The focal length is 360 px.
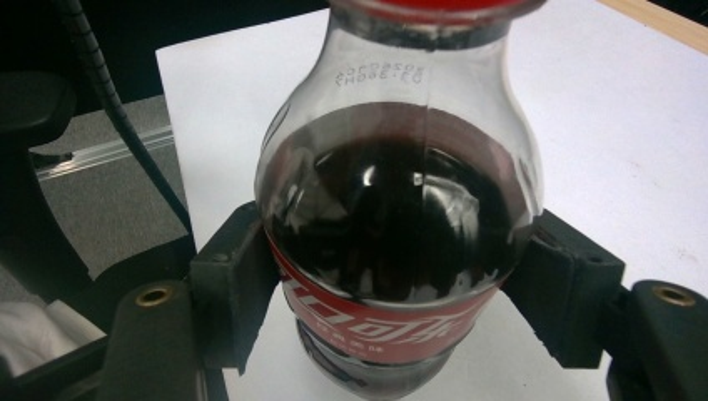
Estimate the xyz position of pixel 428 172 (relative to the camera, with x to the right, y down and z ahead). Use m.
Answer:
(0.014, -0.005, 0.066)

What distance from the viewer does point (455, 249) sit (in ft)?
0.228

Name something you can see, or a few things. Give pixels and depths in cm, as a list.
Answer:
- cola bottle (399, 208): 6.7 cm

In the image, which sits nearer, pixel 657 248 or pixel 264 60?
pixel 657 248

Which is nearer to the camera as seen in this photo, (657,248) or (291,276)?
(291,276)

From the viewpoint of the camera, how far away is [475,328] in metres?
0.199

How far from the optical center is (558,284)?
0.259ft

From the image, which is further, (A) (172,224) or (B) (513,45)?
(A) (172,224)

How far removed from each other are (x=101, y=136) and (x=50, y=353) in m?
1.320

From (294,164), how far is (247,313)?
0.034 meters

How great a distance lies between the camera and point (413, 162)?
6.6 cm

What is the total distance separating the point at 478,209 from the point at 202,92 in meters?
0.343

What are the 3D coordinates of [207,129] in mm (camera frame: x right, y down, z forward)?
(-127, -62, 316)

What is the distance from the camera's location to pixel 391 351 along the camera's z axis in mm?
85

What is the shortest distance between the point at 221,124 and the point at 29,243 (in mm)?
230

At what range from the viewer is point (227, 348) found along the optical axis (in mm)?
73

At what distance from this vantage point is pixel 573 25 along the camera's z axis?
0.388 meters

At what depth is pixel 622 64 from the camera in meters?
0.342
